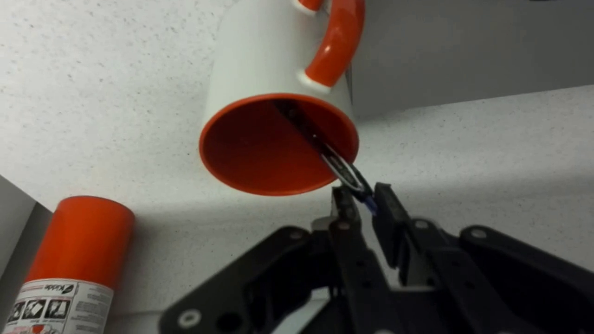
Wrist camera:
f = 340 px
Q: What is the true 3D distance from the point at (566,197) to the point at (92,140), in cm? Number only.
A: 52.9
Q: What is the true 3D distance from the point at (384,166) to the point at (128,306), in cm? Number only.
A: 33.2
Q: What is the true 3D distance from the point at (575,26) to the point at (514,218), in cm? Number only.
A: 26.4
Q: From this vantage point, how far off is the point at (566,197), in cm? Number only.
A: 41.8
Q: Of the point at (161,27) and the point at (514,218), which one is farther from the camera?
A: point at (514,218)
